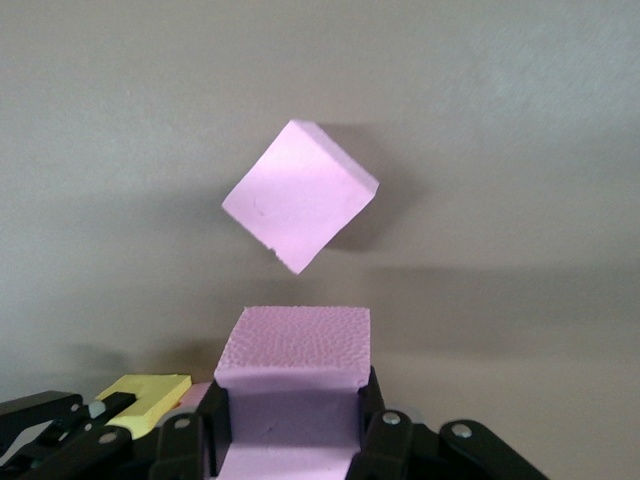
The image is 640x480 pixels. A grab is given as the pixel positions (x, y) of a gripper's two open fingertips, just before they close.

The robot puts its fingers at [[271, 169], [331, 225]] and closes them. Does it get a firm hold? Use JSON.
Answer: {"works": false, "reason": "too_narrow"}

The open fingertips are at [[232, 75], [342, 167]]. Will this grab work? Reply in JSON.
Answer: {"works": false, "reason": "finger_hits_object"}

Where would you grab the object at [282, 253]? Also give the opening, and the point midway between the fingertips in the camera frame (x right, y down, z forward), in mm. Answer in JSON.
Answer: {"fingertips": [[257, 147], [354, 237]], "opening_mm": 81, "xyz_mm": [-10, -30, 238]}

